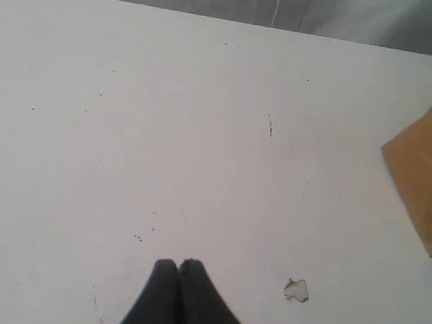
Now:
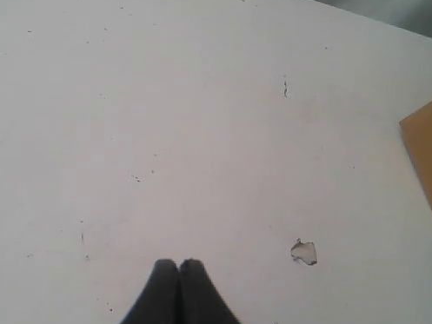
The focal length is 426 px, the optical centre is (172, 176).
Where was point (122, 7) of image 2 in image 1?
[114, 70]
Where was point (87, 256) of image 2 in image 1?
[100, 319]
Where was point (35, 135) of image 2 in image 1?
[46, 209]
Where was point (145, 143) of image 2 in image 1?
[144, 203]
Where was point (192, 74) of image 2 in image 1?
[183, 127]
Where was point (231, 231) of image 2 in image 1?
[228, 278]
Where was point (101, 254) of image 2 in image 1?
[112, 315]
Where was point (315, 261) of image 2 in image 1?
[307, 297]
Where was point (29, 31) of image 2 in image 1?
[32, 108]
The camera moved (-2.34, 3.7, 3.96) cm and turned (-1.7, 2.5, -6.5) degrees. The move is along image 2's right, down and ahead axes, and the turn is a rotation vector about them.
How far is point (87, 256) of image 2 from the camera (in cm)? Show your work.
Same point in image 1: (100, 319)
Lens distortion: small
With the camera's turn undone = (100, 319) rotated by (1.7, -2.5, 6.5) degrees = (66, 296)
Parallax in y = 296 - 256 = 40 px
Pixels from centre = 296 - 176 = 120 px
Depth = (focal length · move down - pixels from centre · move ahead) / parallax = (426 · 3.7 - 120 · 3.96) / 40 = (1576.2 - 475.2) / 40 = 1101 / 40 = 27.5 cm
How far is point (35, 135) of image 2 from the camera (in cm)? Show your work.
Same point in image 1: (46, 209)
Lens distortion: small
With the camera's turn undone = (46, 209) rotated by (1.7, -2.5, 6.5) degrees = (23, 181)
Parallax in y = 181 - 135 = 46 px
Pixels from centre = 181 - 176 = 5 px
Depth = (focal length · move down - pixels from centre · move ahead) / parallax = (426 · 3.7 - 5 · 3.96) / 46 = (1576.2 - 19.8) / 46 = 1556.4 / 46 = 33.8 cm
